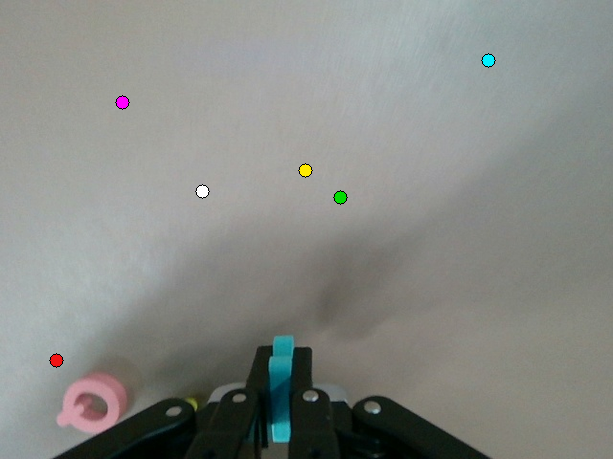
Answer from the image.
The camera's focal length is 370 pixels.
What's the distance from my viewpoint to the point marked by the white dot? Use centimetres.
18.8 centimeters
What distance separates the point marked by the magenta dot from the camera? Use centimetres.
18.3 centimeters
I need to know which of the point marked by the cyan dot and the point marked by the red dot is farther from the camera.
the point marked by the red dot
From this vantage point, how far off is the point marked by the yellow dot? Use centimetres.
18.5 centimeters
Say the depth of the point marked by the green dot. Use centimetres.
18.7 centimeters
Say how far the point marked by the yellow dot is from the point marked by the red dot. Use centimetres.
17.5 centimeters
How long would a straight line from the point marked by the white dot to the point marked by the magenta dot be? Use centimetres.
5.9 centimeters
